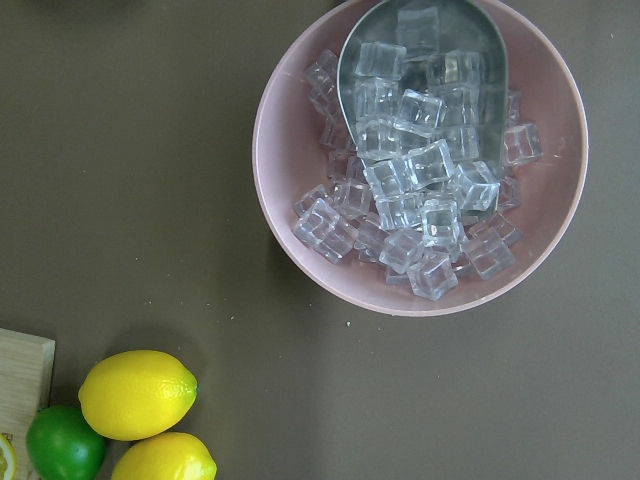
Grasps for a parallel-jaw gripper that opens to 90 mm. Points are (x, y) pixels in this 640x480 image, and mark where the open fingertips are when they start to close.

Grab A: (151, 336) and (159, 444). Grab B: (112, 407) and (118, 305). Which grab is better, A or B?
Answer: A

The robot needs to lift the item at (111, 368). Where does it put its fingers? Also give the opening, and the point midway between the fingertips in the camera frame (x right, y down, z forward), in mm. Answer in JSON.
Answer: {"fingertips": [[141, 442], [143, 339]], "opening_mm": 84, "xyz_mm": [-143, 122, 370]}

